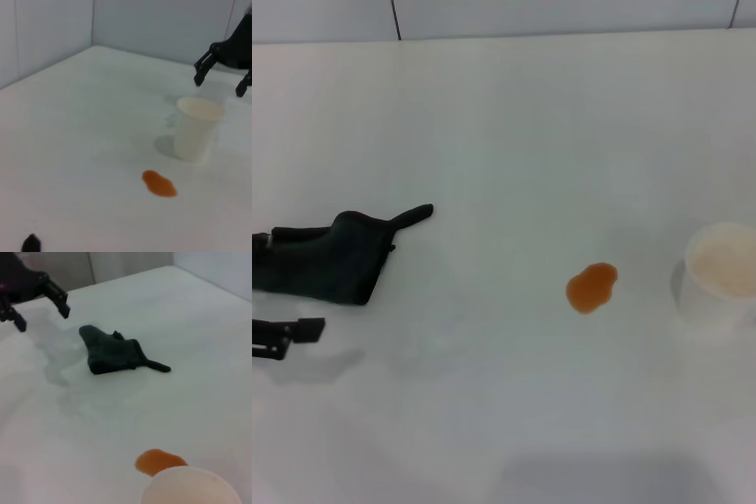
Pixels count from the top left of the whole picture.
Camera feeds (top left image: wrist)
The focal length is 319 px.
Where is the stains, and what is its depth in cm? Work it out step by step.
Location: (159, 184)
Edges: (142, 174), (175, 195)
Apparent size = sqrt((175 - 142)^2 + (195 - 174)^2) = 39 px
Actual size: about 5.3 cm
Distance = focal length * actual size / apparent size = 319 * 5.3 / 39 = 43.4 cm
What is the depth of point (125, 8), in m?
0.894
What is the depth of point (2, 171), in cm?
40.4
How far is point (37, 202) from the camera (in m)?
0.365
